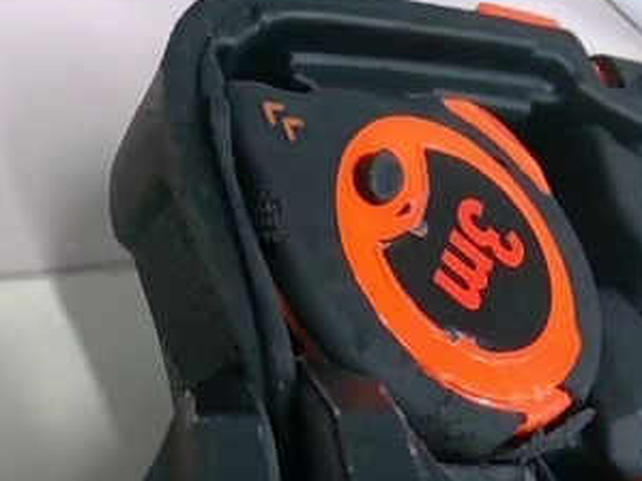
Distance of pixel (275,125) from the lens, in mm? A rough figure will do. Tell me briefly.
Looks like 116 millimeters.

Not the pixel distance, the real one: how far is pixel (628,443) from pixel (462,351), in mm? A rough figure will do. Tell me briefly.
That's roughly 36 millimeters.

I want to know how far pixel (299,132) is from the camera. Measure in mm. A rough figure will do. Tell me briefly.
The depth is 118 millimeters.

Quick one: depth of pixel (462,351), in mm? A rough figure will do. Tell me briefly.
Close to 114 millimeters.

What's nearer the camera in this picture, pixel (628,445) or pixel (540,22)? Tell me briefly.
Pixel (628,445) sits closer.

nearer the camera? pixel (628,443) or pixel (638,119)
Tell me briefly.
Looks like pixel (628,443).

